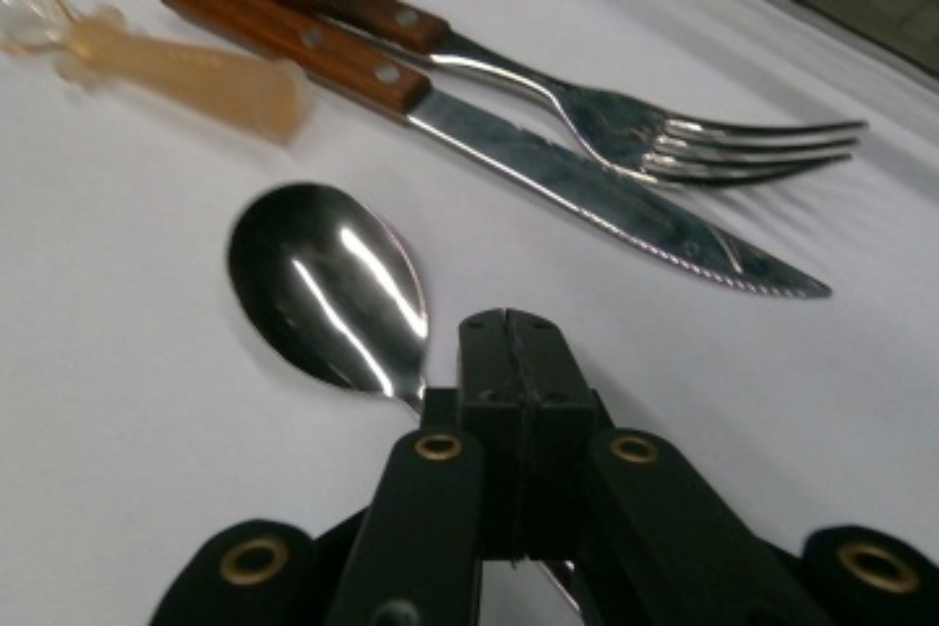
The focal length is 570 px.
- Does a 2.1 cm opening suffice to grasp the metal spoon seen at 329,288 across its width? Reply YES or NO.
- NO
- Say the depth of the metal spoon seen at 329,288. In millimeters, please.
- ~119 mm
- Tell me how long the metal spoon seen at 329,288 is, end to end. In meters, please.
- ~0.050 m
